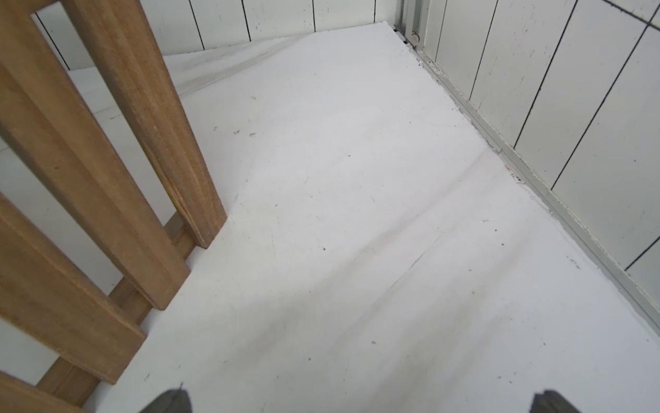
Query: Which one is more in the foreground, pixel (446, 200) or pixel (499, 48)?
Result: pixel (446, 200)
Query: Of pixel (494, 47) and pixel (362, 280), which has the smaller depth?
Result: pixel (362, 280)
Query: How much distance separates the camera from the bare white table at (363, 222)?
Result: approx. 22.5 cm
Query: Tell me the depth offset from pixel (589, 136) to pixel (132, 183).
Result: approx. -9.0 cm
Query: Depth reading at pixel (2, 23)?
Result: approx. 10.4 cm
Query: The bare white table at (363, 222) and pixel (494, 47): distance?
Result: approx. 22.8 cm
